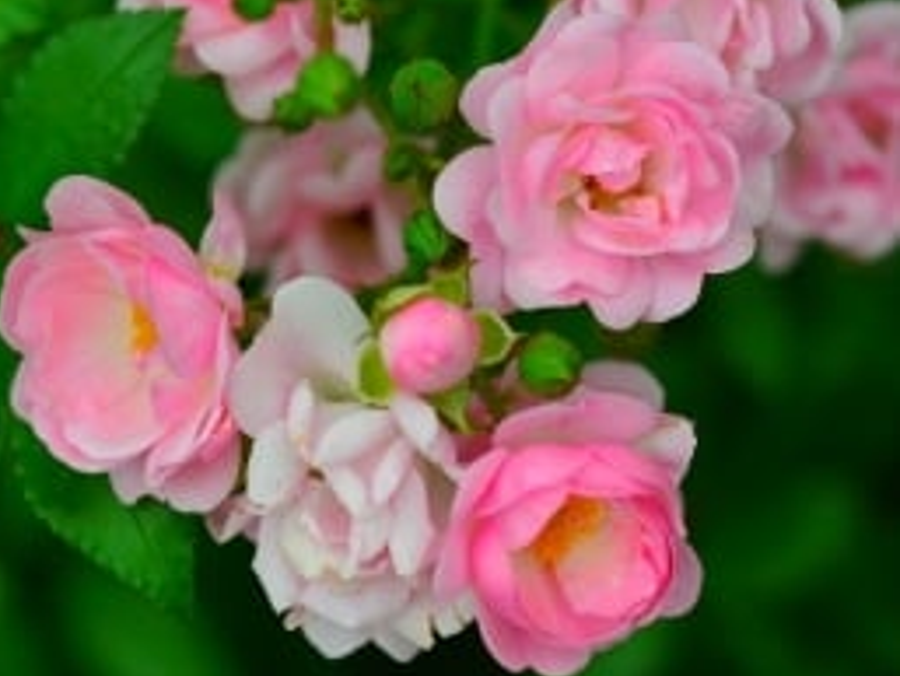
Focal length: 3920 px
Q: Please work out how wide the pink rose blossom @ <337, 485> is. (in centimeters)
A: Something like 2.4cm.
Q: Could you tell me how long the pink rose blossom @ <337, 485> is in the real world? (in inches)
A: I'd say 1.5in.
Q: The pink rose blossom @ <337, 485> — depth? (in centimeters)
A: Maybe 38.4cm.
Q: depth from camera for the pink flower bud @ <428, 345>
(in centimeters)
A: It's about 38.0cm away.
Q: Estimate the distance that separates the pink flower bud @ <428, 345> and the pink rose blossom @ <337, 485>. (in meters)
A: Roughly 0.017m.
